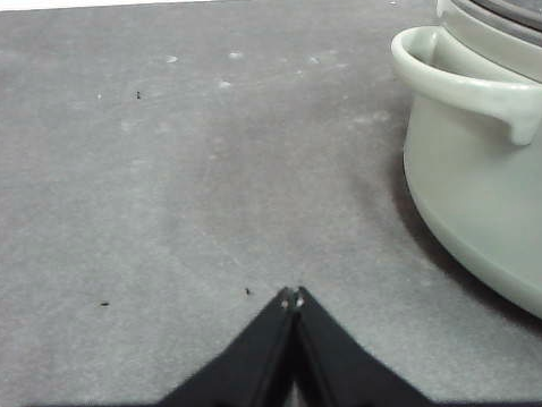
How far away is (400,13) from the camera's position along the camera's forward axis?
2.082 ft

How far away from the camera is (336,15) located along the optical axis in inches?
24.83

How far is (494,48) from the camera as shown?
199 mm

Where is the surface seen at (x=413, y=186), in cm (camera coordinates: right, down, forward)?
(8.0, -1.0, 28.6)

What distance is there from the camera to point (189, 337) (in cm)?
24.7

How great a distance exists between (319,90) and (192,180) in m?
0.172

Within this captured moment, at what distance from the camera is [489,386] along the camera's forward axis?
0.727 ft

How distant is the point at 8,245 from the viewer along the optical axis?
30.3cm

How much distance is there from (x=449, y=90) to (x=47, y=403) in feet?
0.675

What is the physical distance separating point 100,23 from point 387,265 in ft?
1.627

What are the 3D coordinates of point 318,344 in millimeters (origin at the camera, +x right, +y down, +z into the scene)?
(9, 27, 97)

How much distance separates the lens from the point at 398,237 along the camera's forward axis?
0.301 metres

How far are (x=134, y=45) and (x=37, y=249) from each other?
0.325 m

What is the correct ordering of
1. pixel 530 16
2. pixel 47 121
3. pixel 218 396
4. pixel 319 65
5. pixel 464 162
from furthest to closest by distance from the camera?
pixel 319 65 → pixel 47 121 → pixel 464 162 → pixel 530 16 → pixel 218 396

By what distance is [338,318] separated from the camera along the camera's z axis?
25.4 centimetres

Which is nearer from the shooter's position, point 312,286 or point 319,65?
point 312,286

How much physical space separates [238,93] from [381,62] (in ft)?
0.507

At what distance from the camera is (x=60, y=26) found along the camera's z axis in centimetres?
61.1

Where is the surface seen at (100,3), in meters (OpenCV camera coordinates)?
(-0.221, -0.260, 0.682)

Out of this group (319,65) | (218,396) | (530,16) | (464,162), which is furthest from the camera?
(319,65)

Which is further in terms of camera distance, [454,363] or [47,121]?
[47,121]

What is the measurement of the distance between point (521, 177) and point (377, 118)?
226 mm
